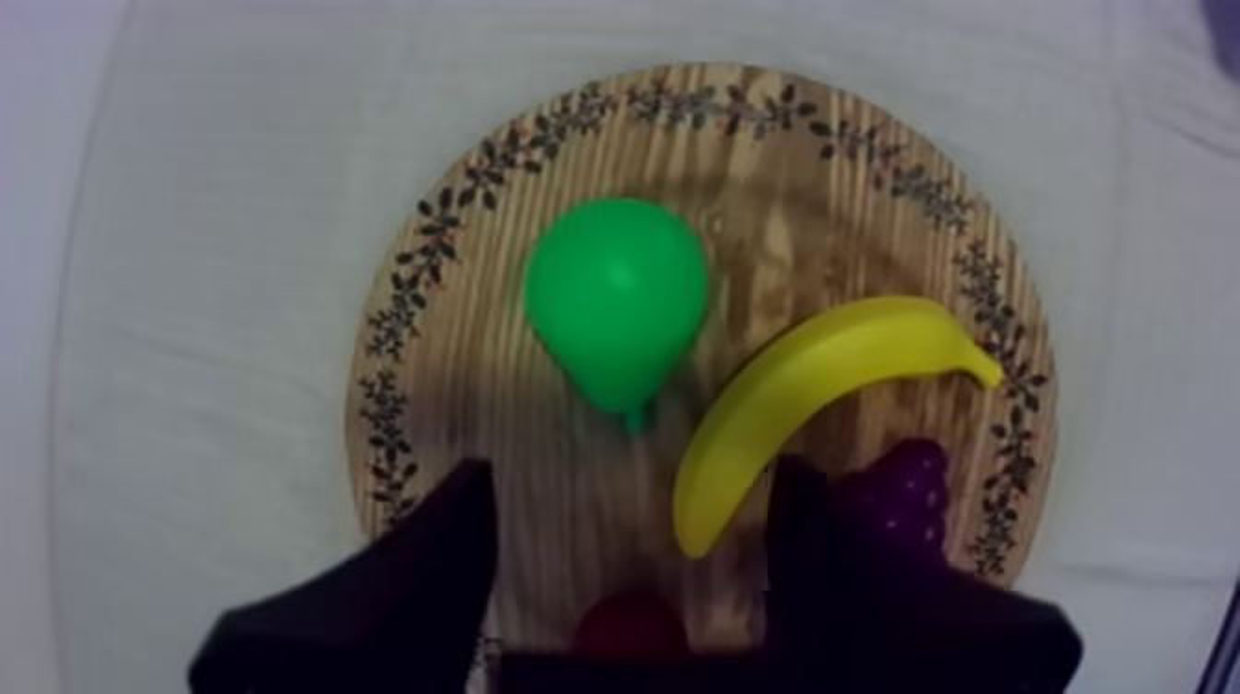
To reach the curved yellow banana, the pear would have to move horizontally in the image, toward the right.
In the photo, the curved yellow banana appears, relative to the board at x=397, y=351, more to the right.
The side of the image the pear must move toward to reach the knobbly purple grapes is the right.
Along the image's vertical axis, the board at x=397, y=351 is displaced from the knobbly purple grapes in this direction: up.
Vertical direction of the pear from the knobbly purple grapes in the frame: up
